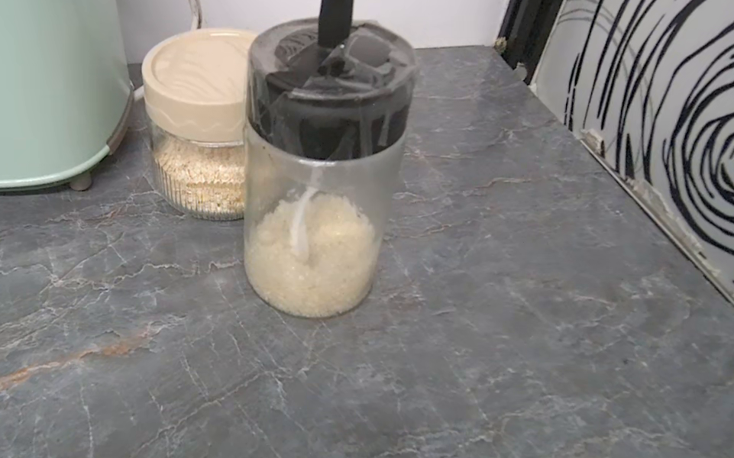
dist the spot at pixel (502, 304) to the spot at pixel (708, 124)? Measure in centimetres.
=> around 19 centimeters
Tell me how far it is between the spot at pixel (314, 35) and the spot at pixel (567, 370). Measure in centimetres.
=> around 17 centimeters
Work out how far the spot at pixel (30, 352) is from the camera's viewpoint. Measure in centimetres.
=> around 20 centimeters
